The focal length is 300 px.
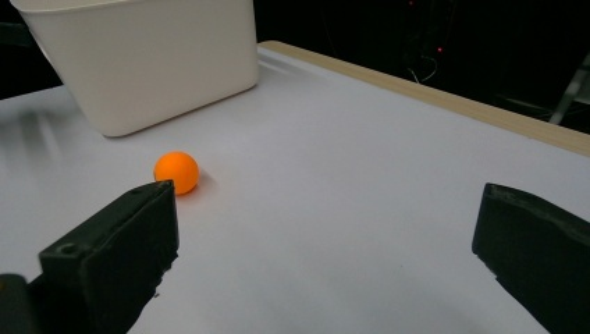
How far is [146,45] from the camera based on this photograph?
339 millimetres

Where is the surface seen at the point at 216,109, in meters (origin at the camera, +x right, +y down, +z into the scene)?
(-0.111, -0.082, 0.428)

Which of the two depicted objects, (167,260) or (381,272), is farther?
(381,272)

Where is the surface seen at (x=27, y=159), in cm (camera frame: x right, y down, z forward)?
(-31.8, -0.9, 35.7)

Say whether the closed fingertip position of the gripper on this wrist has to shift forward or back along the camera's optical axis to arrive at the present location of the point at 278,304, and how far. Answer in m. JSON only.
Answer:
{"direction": "forward", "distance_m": 0.086}

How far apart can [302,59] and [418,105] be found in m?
0.264

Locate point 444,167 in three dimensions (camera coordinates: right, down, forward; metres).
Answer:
(0.147, 0.001, 0.296)

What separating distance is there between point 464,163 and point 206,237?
25.3 cm

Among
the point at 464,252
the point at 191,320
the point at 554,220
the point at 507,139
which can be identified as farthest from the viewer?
the point at 507,139

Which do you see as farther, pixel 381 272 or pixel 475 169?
pixel 475 169

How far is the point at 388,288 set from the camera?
20.1cm

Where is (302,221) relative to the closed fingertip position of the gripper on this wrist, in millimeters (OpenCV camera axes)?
(-2, 39, 141)

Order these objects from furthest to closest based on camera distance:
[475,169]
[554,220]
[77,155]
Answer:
[77,155] → [475,169] → [554,220]

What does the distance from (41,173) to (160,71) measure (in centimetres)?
17.3

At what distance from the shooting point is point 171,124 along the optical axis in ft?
1.321

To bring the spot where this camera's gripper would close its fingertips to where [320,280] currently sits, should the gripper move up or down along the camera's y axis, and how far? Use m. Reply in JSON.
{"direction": "down", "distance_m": 0.072}

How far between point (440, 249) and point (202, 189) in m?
0.213

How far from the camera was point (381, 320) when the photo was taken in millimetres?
185

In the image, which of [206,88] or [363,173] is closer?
[363,173]

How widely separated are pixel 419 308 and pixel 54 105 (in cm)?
57.2

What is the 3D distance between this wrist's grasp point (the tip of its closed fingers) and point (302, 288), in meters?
0.120

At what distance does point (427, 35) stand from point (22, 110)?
155.0cm

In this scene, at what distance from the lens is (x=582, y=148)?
311 millimetres

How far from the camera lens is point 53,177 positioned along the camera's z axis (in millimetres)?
325

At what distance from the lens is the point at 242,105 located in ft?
1.423

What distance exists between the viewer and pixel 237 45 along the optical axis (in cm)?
41.6

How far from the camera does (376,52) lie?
1.435 metres
